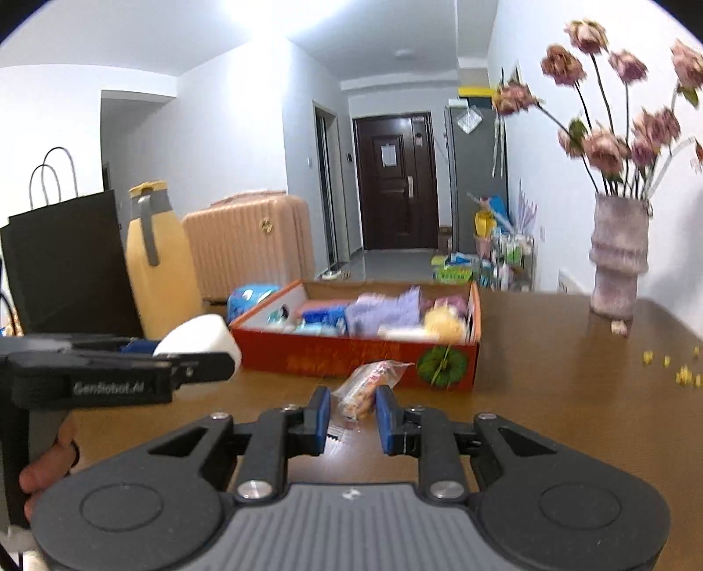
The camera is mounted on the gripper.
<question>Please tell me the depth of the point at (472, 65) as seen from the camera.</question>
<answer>2.631m.</answer>
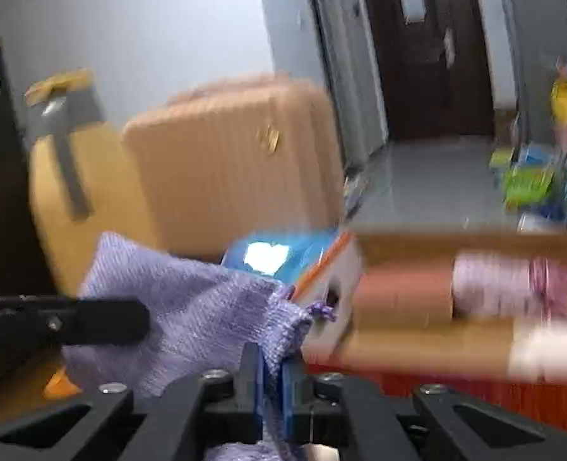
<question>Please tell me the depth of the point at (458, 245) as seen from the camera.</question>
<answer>0.476m.</answer>
